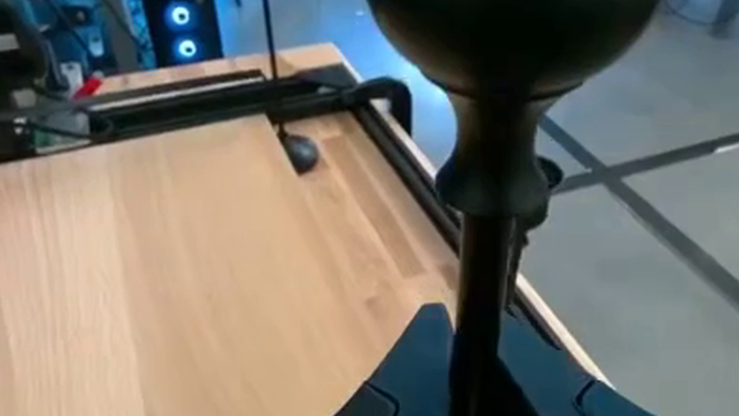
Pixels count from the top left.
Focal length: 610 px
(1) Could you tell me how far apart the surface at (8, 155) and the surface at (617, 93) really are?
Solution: ~2368 mm
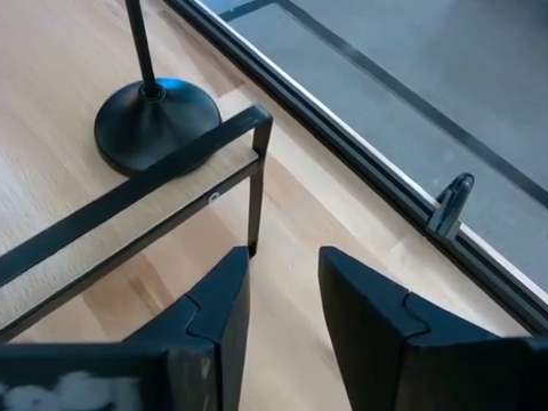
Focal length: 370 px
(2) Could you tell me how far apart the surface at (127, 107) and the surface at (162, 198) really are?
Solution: ~52 mm
